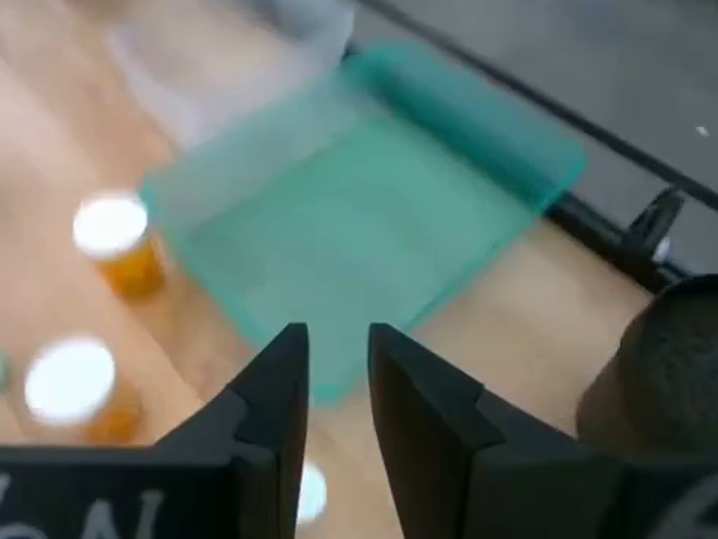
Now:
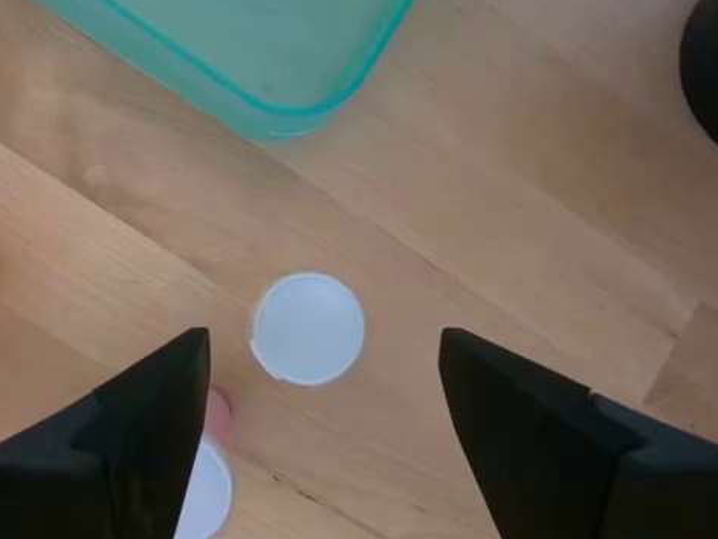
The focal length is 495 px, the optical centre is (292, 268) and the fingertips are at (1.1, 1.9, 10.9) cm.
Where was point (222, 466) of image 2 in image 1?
out of view
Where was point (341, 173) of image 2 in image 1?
[345, 432]
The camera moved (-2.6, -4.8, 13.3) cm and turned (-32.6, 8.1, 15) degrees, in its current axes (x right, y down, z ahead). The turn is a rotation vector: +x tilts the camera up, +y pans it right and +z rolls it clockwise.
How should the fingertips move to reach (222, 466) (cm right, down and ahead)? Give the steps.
Same point in image 1: out of view, so can't triangulate
Estimated depth ≈ 15.8 cm
Right of the camera = (x - centre x) · depth / focal length = (222 - 292) · 15.8 / 495 = -2.2 cm
Down from the camera = (y - centre y) · depth / focal length = (466 - 268) · 15.8 / 495 = 6.3 cm
Offset = (right, down, depth) - fingertips = (-2.2, 6.3, 15.8) - (1.1, 1.9, 10.9) = (-3.3, 4.4, 4.9) cm
Between the fingers? no
